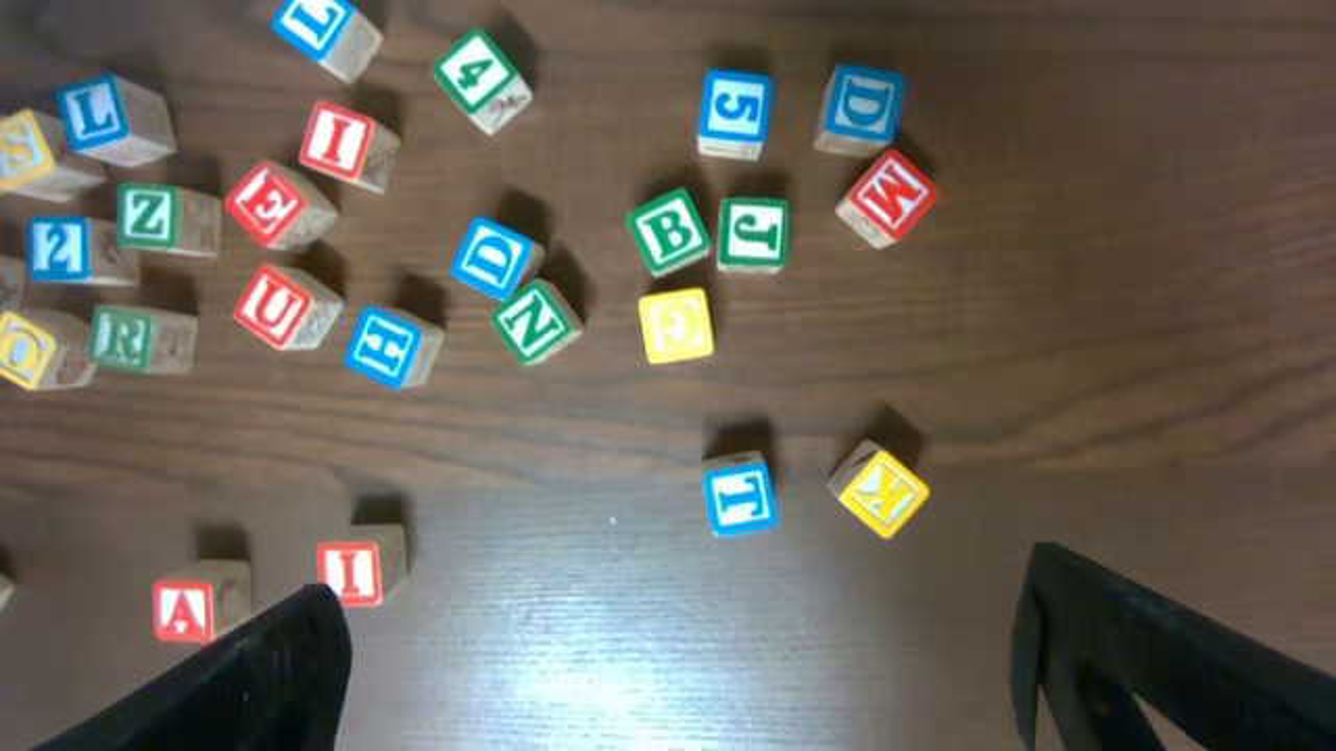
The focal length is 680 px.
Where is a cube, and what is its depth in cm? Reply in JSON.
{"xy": [481, 80], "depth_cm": 30.5}
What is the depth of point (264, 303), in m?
0.316
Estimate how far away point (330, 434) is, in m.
0.349
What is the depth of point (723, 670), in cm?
34.6
